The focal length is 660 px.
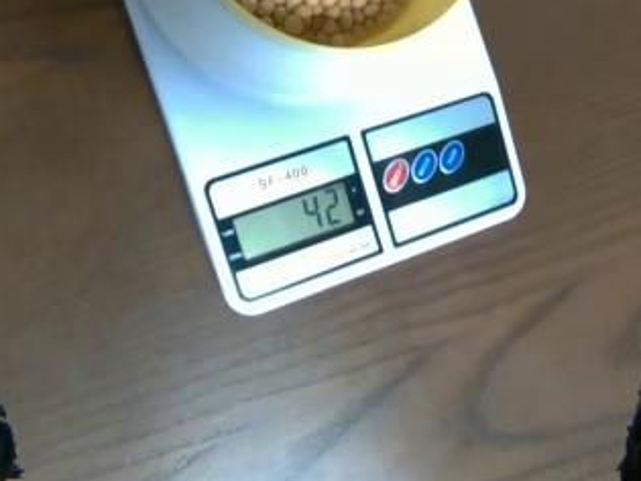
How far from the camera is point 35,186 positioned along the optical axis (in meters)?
0.283

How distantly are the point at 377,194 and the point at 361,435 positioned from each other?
113 millimetres

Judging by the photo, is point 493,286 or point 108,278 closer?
point 108,278

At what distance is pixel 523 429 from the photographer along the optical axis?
333 millimetres

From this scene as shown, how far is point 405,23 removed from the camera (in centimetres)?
26.1

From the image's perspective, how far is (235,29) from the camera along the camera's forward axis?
0.228 m

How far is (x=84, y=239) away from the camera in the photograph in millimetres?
288

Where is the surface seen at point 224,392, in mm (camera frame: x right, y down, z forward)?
(-43, 67, 300)

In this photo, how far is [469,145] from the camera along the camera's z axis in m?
0.307

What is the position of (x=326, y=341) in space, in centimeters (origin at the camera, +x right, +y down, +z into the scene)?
(0.3, 4.6, 31.1)

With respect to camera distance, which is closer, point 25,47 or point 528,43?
point 25,47

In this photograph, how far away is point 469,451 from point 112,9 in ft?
0.872

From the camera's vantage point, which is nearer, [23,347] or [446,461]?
[23,347]

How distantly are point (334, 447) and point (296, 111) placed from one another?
15.4cm

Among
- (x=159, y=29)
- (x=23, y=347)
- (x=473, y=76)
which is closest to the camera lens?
(x=159, y=29)

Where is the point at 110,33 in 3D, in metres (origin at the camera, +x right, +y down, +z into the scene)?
(-0.094, -0.092, 0.290)

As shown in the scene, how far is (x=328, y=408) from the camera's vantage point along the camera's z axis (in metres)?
0.311

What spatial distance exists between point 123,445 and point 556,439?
0.686 feet

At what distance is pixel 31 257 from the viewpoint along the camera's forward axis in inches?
11.13

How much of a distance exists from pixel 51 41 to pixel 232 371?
166 mm

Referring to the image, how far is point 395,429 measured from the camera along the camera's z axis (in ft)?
1.043

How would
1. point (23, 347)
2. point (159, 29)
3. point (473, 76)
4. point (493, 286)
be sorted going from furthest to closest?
point (493, 286), point (473, 76), point (23, 347), point (159, 29)

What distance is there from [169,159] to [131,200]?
0.98 inches
